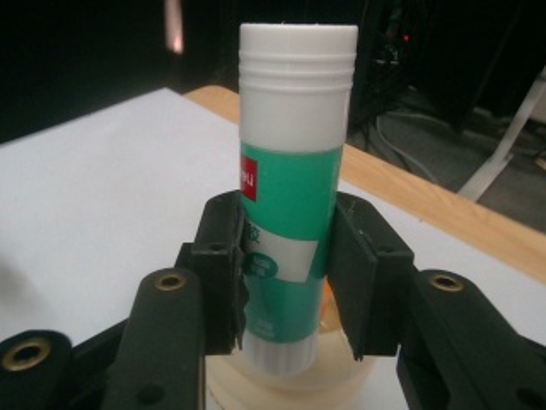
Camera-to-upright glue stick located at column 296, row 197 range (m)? 0.08
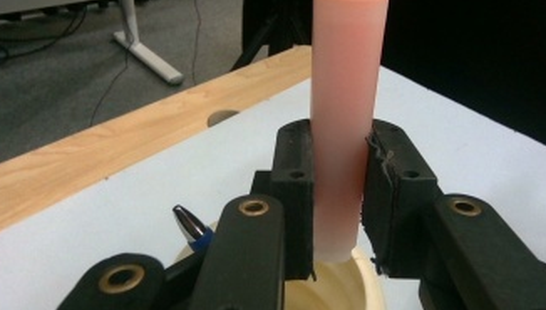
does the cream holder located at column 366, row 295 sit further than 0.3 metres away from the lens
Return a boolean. false
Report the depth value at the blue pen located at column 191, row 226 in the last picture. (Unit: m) 0.16
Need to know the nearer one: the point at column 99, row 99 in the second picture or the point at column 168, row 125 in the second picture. point at column 168, row 125 in the second picture
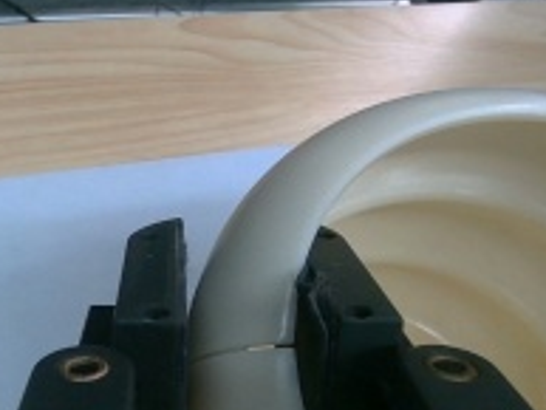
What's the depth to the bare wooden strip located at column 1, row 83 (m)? 0.25
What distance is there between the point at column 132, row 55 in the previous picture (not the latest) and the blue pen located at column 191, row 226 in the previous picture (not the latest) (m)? 1.73
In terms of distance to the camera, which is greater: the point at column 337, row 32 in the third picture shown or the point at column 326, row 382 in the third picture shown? point at column 337, row 32 in the third picture shown
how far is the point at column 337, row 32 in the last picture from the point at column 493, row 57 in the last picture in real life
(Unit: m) 0.09
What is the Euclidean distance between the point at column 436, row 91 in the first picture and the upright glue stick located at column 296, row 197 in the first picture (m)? 1.93
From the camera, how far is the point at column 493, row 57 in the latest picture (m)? 0.35
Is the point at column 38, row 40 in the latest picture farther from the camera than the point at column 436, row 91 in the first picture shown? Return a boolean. false
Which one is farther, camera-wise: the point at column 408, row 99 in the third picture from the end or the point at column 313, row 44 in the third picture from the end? point at column 408, row 99 in the third picture from the end
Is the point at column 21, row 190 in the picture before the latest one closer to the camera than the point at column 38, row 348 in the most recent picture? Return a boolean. false
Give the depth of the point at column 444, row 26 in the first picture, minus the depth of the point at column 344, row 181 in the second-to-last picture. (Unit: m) 1.59
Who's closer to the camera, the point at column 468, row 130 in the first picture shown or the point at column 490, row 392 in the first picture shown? point at column 490, row 392 in the first picture shown
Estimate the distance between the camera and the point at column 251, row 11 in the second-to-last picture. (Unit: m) 1.47
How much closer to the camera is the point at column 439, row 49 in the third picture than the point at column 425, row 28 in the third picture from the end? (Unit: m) 1.44
